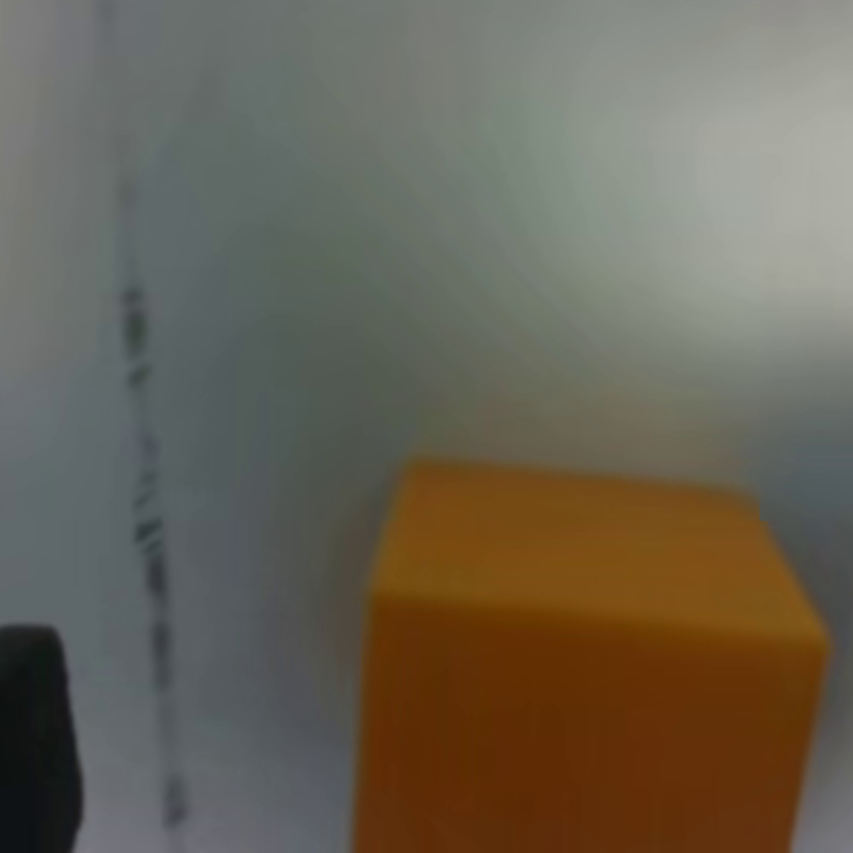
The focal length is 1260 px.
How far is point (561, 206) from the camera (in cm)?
14.1
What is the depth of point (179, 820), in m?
0.163
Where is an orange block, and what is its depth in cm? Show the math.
Pixel: (598, 654)
Edge pixels: (368, 655), (818, 686)
Apparent size = √((818 − 368)² + (686 − 655)²) = 451 px
Physical size ≈ 3.9 cm
Distance from the camera = focal length × physical size / apparent size = 1260 × 3.9 / 451 = 10.9 cm
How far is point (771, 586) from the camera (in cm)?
12.0
